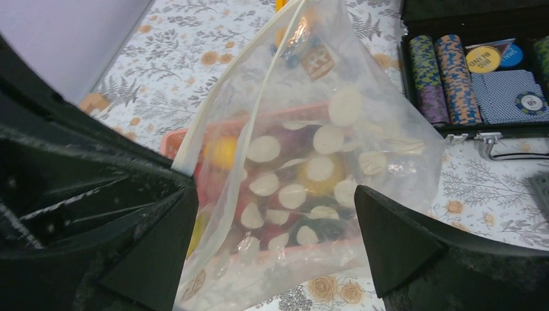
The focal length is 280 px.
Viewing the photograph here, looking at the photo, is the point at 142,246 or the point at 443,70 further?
the point at 443,70

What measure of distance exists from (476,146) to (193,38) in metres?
0.613

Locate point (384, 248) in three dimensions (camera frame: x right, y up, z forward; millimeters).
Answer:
(42, -35, 109)

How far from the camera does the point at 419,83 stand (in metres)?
0.456

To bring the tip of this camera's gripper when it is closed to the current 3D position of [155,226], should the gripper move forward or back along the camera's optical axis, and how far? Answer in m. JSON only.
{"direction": "back", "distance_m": 0.050}

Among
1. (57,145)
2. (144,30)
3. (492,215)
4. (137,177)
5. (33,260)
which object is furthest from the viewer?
(144,30)

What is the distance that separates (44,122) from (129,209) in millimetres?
57

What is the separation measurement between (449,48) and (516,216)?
0.278 m

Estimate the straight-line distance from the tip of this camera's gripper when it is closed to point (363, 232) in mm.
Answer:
48

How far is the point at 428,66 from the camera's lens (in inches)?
17.95

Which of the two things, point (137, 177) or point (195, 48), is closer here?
point (137, 177)

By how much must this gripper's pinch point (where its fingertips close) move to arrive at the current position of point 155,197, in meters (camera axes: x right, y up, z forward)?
(-0.066, -0.003, 0.004)

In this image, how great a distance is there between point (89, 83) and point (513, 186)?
0.924m

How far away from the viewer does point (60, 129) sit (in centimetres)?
12.9

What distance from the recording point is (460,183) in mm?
422

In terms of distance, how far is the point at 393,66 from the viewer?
0.521 meters

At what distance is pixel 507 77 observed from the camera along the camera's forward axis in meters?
0.442

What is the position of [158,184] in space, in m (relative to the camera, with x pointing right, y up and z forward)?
(-0.064, -0.014, 0.150)

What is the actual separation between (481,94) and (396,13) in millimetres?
247

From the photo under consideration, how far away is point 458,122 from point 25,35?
0.832 m

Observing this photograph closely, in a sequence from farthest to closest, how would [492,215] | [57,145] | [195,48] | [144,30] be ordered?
1. [144,30]
2. [195,48]
3. [492,215]
4. [57,145]

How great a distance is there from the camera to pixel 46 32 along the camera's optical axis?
1.986 feet

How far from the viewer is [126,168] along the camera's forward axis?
0.140 m

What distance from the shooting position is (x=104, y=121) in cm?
60.8

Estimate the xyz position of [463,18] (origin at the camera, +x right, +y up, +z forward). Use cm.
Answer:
(32.4, 24.3, 48.1)

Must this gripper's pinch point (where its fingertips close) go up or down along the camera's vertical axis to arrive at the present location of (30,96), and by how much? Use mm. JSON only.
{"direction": "up", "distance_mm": 47}

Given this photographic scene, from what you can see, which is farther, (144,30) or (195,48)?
(144,30)
